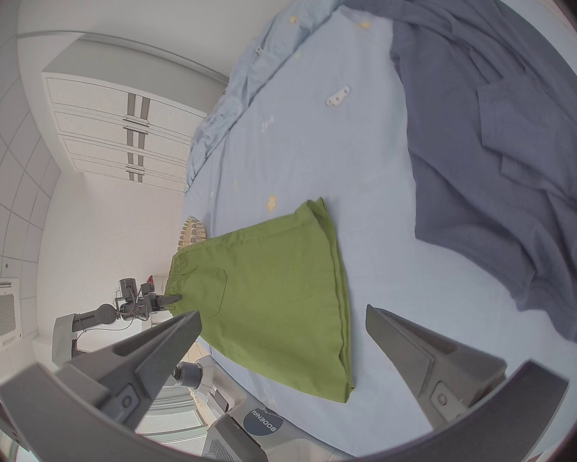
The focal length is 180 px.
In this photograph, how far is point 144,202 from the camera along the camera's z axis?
2217mm

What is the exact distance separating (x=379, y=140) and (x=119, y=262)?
360.1 centimetres

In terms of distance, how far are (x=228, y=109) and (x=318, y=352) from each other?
846 mm

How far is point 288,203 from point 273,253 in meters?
0.094

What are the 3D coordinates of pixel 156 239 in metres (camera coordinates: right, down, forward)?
(-2.194, 0.153, 2.524)

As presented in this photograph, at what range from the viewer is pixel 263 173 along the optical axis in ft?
1.320

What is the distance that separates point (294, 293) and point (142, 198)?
2979 millimetres

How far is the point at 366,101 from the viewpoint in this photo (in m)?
0.216

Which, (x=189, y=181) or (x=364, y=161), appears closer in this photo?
(x=364, y=161)

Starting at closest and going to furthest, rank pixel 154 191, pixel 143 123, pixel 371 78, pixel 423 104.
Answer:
1. pixel 423 104
2. pixel 371 78
3. pixel 143 123
4. pixel 154 191

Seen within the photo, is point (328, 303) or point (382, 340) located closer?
point (382, 340)

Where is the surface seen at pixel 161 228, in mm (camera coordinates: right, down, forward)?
(-2088, -27, 2523)

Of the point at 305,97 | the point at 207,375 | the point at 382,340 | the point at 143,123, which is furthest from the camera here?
the point at 143,123

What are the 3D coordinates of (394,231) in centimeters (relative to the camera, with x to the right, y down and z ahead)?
(11.6, 0.1, 17.9)

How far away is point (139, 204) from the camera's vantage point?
2180mm

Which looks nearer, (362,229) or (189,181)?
(362,229)

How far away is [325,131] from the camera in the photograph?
0.275m

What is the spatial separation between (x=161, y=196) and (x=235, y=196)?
2.597 metres

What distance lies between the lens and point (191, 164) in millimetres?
1016

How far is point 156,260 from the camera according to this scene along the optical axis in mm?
2617

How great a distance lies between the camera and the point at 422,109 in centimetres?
14.9

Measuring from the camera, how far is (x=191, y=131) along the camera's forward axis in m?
1.298

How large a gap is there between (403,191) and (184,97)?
159.2 centimetres
